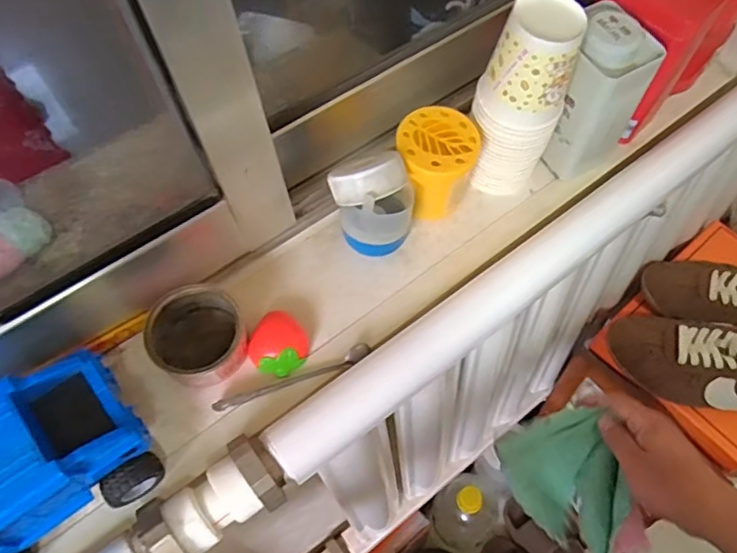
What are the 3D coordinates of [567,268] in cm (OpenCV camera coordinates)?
(18.2, -0.7, 51.7)

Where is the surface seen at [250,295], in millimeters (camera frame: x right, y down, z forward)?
(-92, 15, 465)

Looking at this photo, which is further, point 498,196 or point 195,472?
point 498,196

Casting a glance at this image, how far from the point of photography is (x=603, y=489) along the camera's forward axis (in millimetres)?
501

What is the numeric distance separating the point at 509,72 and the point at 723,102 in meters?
0.33

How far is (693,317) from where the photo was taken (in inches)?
27.36

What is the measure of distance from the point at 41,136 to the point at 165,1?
1.26 metres

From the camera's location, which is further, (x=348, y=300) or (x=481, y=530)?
(x=481, y=530)

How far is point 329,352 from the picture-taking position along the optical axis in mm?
445

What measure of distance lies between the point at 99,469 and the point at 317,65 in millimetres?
436

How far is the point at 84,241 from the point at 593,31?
0.45 meters

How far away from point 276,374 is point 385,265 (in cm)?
12.6

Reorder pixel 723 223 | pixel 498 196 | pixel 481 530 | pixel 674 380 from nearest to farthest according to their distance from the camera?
pixel 498 196 < pixel 674 380 < pixel 723 223 < pixel 481 530

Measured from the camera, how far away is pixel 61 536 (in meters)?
0.40

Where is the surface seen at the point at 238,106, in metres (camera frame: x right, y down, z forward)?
(-0.080, -0.107, 0.371)

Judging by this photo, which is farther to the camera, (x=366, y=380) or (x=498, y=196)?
(x=498, y=196)

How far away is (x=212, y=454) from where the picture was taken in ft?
1.37

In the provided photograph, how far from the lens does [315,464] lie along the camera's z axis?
40.7 centimetres

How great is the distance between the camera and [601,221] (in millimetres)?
518

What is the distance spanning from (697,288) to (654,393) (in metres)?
0.14

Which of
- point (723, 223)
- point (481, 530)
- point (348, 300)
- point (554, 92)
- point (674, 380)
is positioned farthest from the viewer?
point (481, 530)

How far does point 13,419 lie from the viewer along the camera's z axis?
34.5 centimetres

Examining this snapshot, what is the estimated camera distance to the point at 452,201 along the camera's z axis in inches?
19.22
